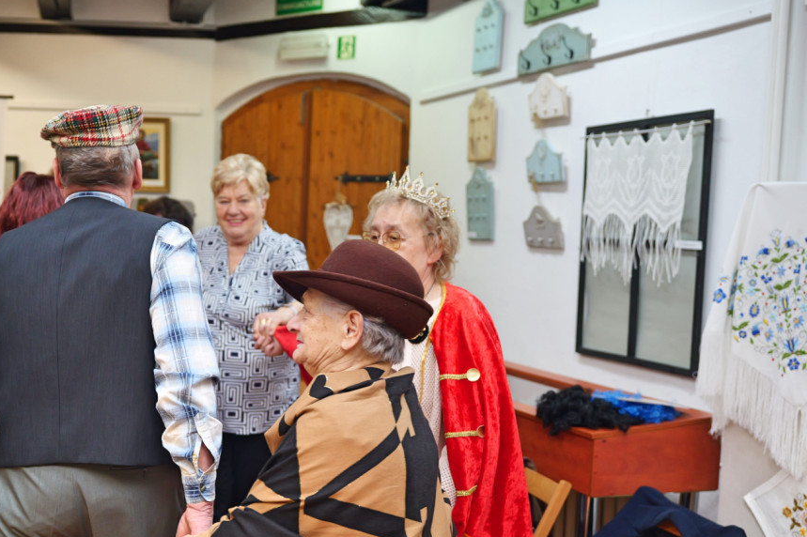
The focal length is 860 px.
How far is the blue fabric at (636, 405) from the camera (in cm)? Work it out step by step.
Edge pixels: (593, 391), (673, 419)
Real size ≈ 33.7 cm
Apparent size = √((673 - 593)² + (419 - 391)²) = 85 px
Distance = focal length × real size / apparent size = 860 × 33.7 / 85 = 341.0 cm
